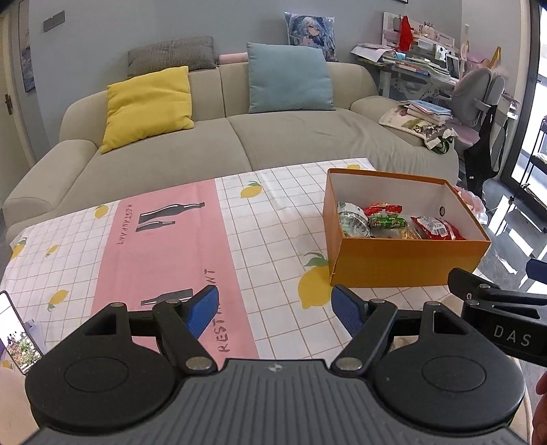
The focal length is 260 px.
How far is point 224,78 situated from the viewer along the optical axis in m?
1.14

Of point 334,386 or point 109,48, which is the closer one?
point 334,386

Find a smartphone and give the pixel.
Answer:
[17,332]

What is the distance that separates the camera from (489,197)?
139.5cm

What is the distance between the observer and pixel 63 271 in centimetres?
42.5

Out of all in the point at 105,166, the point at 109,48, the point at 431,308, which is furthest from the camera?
the point at 109,48

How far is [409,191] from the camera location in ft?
1.65

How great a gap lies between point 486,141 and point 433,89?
0.43 meters

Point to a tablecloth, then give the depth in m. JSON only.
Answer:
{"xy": [164, 239], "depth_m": 0.509}

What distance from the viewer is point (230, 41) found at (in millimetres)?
1142

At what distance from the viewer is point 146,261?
462mm

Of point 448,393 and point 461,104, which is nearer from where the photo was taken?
point 448,393

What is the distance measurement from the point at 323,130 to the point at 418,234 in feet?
2.08

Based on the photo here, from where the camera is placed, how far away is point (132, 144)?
91.3 centimetres

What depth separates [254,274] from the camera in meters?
0.44

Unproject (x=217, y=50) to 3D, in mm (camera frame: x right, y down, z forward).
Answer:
(-328, -1015, 1153)

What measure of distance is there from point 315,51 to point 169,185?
108.3cm

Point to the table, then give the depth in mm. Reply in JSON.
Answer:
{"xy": [280, 219], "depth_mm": 553}

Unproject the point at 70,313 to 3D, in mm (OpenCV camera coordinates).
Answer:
(-392, 157, 350)

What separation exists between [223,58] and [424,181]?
4.091ft
